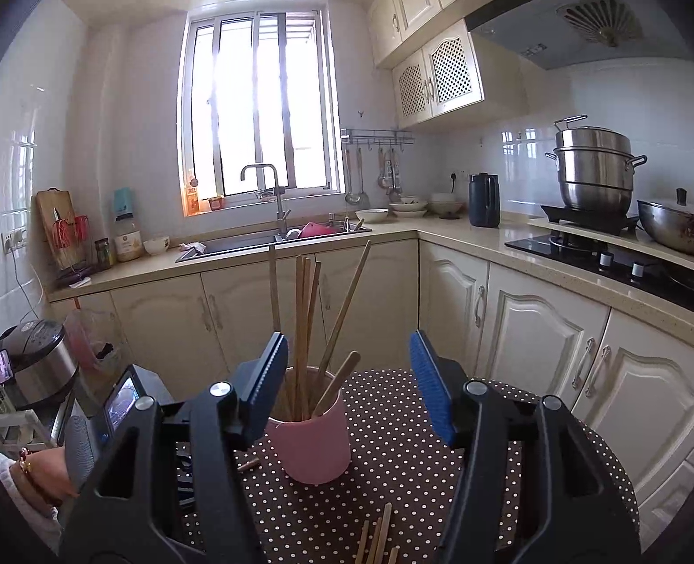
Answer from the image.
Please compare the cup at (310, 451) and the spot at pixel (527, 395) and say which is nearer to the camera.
cup at (310, 451)
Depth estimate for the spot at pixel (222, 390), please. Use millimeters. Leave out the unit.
76
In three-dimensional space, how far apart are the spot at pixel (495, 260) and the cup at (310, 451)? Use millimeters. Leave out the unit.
674
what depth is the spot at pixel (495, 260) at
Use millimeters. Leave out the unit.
669
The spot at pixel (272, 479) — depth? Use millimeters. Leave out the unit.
225
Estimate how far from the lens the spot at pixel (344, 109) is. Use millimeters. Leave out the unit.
1324
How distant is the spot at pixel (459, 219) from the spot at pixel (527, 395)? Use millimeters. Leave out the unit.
1090
